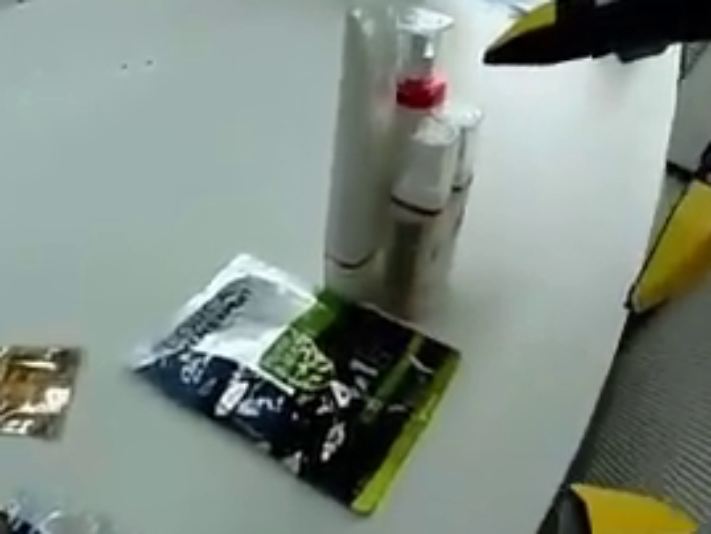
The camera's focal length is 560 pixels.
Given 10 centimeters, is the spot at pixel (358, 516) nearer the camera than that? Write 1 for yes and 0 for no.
0
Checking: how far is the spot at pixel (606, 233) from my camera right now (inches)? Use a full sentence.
The spot at pixel (606, 233) has a depth from the camera of 17.4 inches.
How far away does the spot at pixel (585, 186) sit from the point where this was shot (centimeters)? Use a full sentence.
The distance from the camera to the spot at pixel (585, 186) is 49.5 centimeters.
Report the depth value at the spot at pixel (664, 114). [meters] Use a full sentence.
Seen from the camera, the spot at pixel (664, 114) lies at a depth of 0.682 meters.
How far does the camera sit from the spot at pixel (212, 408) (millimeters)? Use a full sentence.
The estimated depth of the spot at pixel (212, 408) from the camera is 278 millimeters.
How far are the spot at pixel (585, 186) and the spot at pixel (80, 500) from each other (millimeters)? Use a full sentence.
The Euclidean distance from the spot at pixel (585, 186) to the spot at pixel (80, 500) measures 477 millimeters.
